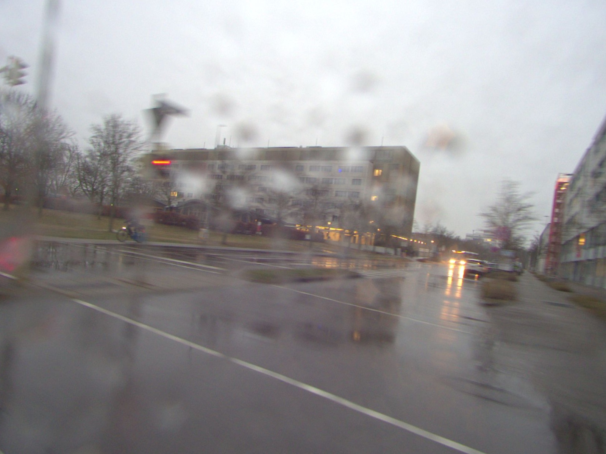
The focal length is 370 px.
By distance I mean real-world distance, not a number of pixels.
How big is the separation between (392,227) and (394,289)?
55392 millimetres

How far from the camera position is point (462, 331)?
8.71m

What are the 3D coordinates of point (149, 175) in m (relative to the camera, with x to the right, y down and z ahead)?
(-3.45, -1.11, 8.28)

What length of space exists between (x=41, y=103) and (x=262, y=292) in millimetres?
6109

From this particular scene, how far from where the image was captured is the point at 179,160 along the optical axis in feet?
28.0

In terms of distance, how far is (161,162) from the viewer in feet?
27.4

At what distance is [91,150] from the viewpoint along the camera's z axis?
27.5 metres

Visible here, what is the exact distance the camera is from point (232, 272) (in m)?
12.3

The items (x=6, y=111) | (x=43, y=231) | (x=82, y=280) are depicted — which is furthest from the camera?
(x=6, y=111)

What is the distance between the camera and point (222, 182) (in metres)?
34.1

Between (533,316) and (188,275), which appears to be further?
(533,316)

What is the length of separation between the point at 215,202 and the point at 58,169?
546 inches

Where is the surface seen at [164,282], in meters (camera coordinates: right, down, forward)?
(-3.35, 1.29, 8.90)

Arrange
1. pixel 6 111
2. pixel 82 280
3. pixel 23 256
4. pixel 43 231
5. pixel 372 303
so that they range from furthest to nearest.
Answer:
pixel 6 111 > pixel 43 231 > pixel 372 303 > pixel 82 280 > pixel 23 256

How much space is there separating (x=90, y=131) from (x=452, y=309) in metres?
27.0

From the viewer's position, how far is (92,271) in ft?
30.9

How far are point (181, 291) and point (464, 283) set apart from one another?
35.3 m

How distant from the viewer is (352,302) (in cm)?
1046

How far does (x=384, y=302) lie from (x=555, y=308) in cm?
841

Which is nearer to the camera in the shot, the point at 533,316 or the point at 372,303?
the point at 372,303

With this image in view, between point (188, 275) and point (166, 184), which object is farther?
point (188, 275)

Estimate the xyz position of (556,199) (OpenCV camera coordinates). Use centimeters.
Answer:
(5311, -558, 8081)

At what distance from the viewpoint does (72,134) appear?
108 ft
